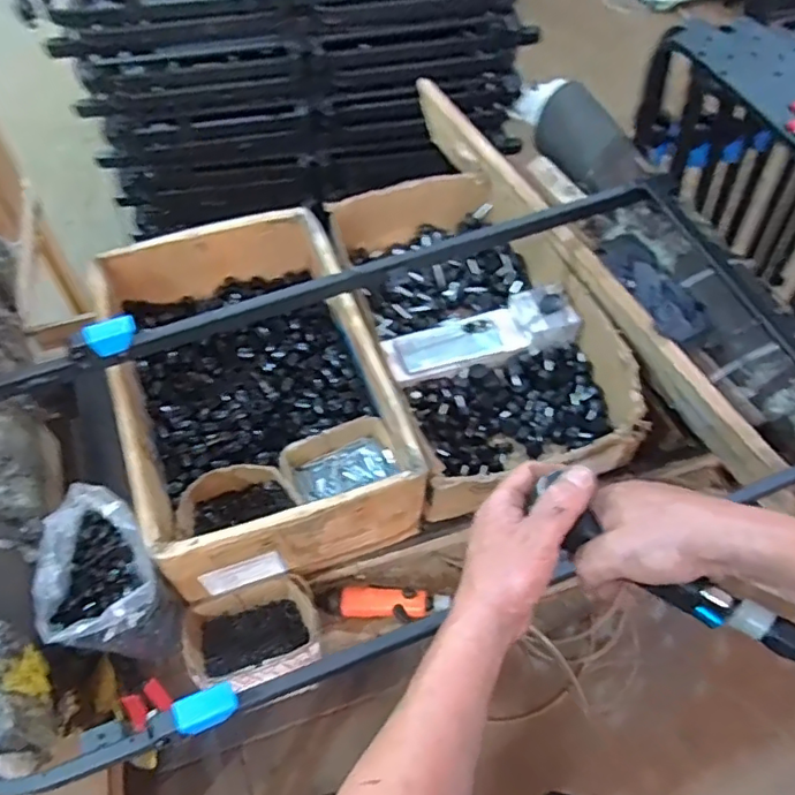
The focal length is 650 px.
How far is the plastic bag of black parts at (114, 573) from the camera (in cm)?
81.2
